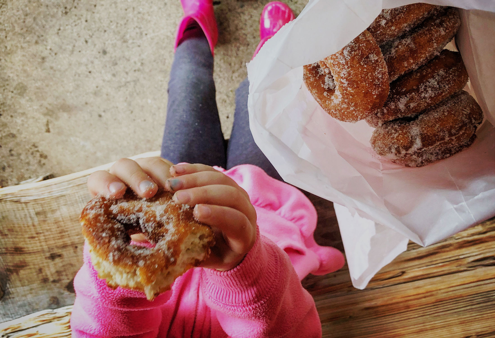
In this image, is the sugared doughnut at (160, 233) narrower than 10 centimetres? Yes
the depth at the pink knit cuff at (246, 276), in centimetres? The range from the camera to the pink knit cuff at (246, 276) is 28 centimetres.
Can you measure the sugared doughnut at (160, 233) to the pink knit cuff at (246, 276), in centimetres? Straight-line distance, the sugared doughnut at (160, 233) to the pink knit cuff at (246, 276): 8 centimetres.
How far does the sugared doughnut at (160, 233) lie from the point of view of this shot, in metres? Seen from the camera, the sugared doughnut at (160, 233) lies at a depth of 0.23 metres.
